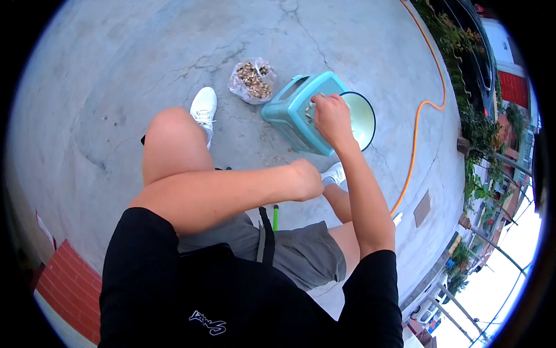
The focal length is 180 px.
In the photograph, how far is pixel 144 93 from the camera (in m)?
0.605

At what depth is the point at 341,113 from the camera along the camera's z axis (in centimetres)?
35.1

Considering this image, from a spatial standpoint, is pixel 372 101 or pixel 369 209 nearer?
pixel 369 209

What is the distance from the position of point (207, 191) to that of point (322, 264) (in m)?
0.383

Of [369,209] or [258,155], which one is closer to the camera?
[369,209]

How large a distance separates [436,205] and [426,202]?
1.585 ft

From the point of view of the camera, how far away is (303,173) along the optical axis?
29.4 cm

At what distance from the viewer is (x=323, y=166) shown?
3.087ft

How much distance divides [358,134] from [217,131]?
56.3 cm

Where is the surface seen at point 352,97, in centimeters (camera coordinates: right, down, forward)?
(24.9, -24.7, 50.1)

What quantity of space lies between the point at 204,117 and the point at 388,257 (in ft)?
2.369

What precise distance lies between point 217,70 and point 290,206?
0.787 m

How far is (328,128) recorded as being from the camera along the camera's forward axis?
1.158 ft

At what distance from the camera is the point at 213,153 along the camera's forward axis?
0.747m

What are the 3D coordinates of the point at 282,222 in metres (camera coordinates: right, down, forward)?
(0.039, 0.274, 0.988)

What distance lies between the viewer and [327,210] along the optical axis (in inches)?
40.81

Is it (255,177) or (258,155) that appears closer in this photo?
(255,177)

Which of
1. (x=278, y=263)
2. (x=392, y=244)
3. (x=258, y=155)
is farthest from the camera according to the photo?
(x=258, y=155)

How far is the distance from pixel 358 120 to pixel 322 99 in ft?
0.793

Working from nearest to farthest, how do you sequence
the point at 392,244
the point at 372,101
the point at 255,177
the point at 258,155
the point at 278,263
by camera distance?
1. the point at 255,177
2. the point at 392,244
3. the point at 278,263
4. the point at 258,155
5. the point at 372,101

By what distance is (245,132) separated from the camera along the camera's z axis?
764 mm

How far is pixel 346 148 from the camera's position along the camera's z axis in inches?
13.48

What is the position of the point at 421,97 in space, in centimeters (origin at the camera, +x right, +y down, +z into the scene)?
(130.4, -68.1, 107.9)
